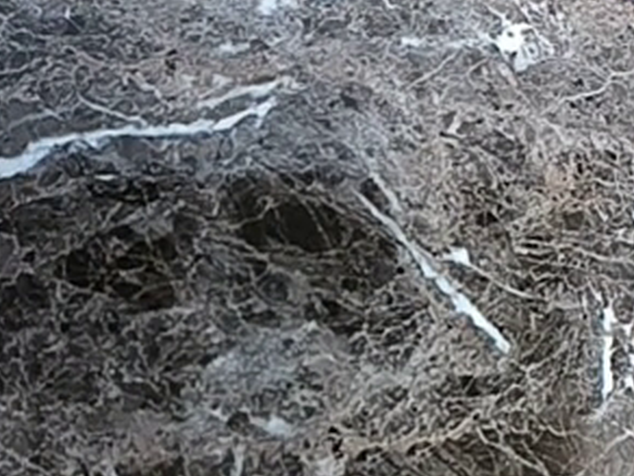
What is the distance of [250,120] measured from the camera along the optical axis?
0.908ft

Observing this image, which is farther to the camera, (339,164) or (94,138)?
(339,164)

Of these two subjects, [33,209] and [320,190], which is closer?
[33,209]

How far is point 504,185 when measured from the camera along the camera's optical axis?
0.31 meters

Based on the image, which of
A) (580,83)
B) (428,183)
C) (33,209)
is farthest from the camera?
(580,83)

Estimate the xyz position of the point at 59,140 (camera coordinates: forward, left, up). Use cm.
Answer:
(25.1, 9.0, 3.5)

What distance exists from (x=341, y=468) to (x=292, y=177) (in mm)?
107

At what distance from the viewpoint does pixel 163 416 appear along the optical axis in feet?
0.78

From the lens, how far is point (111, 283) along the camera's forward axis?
0.800 ft

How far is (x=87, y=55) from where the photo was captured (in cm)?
26.3

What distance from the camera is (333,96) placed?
29.1 cm

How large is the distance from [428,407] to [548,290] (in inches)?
2.98

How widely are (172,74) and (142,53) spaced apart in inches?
0.57

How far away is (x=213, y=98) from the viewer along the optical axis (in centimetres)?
27.4

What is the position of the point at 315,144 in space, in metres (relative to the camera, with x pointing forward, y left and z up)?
(0.283, 0.000, 0.035)

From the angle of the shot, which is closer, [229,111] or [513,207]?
[229,111]

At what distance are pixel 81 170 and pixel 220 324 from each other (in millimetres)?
73

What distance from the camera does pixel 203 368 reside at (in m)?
0.25

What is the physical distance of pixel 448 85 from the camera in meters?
0.31

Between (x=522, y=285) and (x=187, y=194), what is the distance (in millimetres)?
139

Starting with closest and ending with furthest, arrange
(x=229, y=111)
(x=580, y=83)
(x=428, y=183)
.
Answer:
(x=229, y=111) → (x=428, y=183) → (x=580, y=83)

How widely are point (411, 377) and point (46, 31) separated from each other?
0.614 feet

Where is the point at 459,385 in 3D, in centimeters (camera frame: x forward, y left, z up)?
(27.7, -5.5, -5.5)
